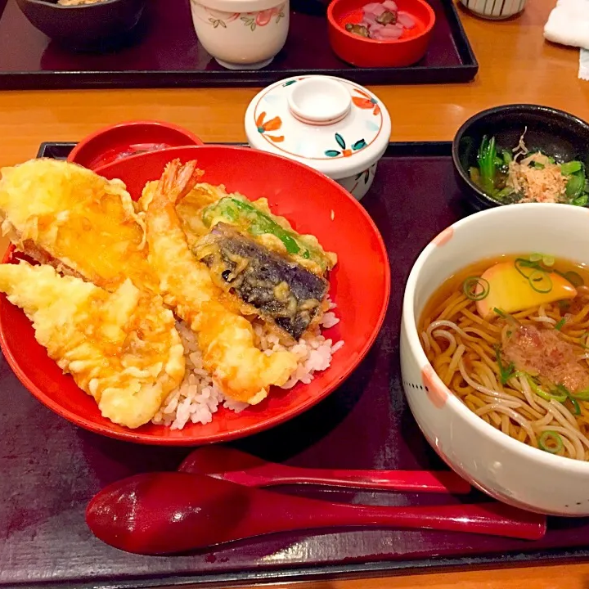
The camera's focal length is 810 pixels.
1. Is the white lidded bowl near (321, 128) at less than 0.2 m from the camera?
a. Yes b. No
b.
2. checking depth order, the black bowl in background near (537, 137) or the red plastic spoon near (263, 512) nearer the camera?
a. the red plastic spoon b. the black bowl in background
a.
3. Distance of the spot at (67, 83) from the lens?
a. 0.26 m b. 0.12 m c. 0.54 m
c.
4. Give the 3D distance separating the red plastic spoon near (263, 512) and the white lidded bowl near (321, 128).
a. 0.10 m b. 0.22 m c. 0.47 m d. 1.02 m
b.
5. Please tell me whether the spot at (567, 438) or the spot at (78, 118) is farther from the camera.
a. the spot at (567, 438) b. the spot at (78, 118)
b.
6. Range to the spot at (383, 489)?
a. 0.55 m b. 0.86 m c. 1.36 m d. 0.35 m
d.
